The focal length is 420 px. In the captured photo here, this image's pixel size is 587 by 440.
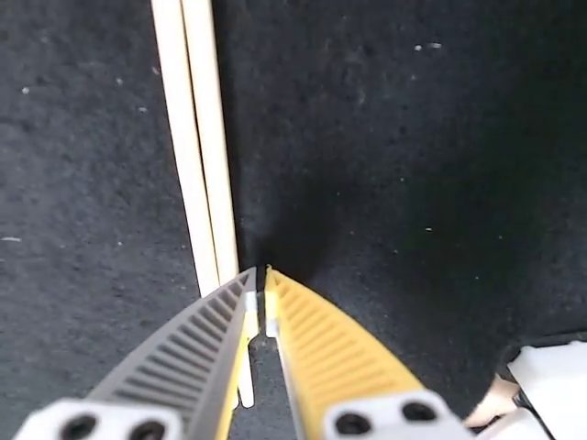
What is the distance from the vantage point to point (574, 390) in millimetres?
121

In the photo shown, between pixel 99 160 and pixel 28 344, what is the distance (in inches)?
2.75

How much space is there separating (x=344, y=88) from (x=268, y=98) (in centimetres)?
1.8

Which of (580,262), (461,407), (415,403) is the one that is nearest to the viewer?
(415,403)

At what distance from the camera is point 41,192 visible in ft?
0.362

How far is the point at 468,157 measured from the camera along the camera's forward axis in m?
0.107

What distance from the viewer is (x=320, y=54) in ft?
0.315

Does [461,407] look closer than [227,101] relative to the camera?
No

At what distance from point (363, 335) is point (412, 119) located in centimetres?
5.3

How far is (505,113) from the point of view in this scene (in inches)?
4.02

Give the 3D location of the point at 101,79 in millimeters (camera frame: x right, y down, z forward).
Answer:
(-43, -32, 98)

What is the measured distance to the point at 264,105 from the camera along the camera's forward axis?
10.1cm

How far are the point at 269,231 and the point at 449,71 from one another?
0.197 ft

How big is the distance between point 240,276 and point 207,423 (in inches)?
1.77

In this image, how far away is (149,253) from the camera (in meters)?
0.119

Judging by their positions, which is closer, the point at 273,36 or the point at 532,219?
the point at 273,36

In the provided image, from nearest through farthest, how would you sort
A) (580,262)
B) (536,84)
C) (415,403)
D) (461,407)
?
1. (415,403)
2. (536,84)
3. (580,262)
4. (461,407)

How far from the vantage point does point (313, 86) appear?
0.099 m

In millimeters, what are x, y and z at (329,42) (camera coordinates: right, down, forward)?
(10, -39, 95)

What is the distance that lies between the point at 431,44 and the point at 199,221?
0.071 meters

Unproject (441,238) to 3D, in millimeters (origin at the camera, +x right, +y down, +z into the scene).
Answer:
(44, 7, 117)

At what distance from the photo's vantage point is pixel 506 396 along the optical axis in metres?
0.145
